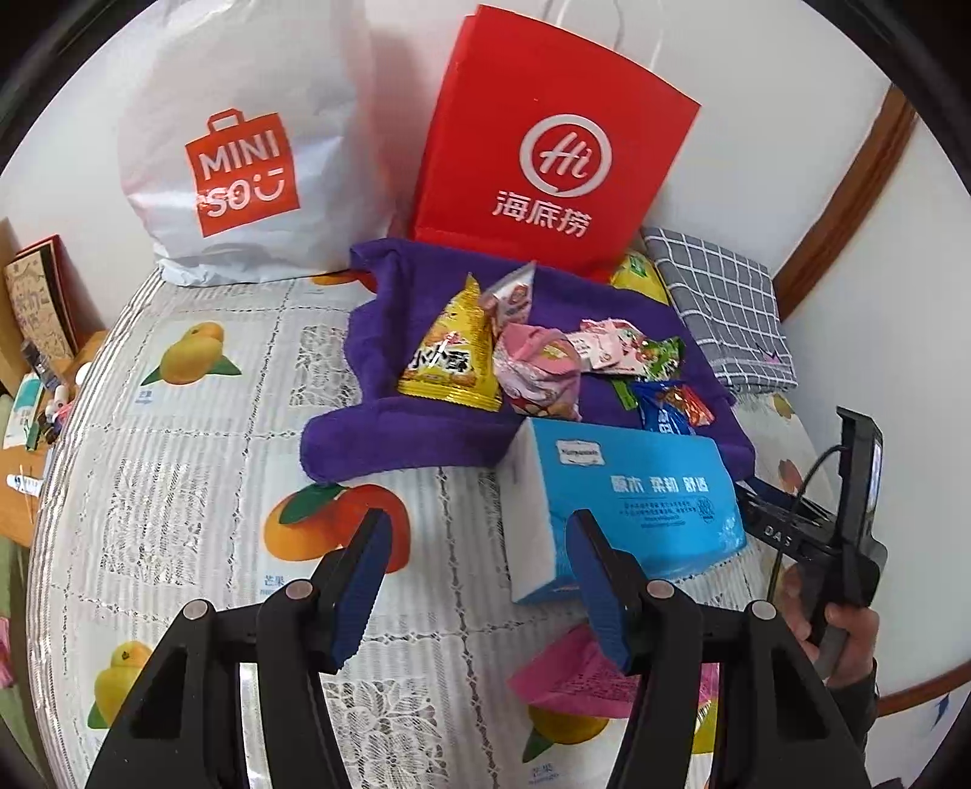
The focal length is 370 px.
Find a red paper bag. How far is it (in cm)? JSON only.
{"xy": [546, 140], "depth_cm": 24.8}
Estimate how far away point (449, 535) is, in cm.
20.6
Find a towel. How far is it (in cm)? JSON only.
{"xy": [388, 437], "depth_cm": 19.6}
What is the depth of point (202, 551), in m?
0.15
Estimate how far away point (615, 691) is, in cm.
12.4
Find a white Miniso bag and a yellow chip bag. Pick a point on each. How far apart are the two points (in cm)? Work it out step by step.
White Miniso bag: at (242, 164), depth ≈ 18.9 cm
Yellow chip bag: at (448, 358), depth ≈ 24.3 cm
Offset in the image plane ≈ 22.1 cm
Depth offset = 24.3 − 18.9 = 5.4 cm
Straight-line distance = √(offset in the image plane² + depth offset²) = √(22.1² + 5.4²) = 22.8 cm
